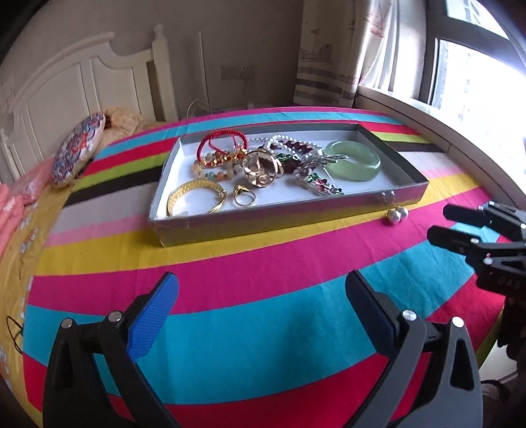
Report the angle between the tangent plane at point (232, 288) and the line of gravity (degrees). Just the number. 90
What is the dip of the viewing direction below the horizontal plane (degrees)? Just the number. 45
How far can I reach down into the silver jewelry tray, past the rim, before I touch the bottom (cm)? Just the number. 2.9
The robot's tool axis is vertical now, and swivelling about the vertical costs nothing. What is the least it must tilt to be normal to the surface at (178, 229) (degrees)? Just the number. 89
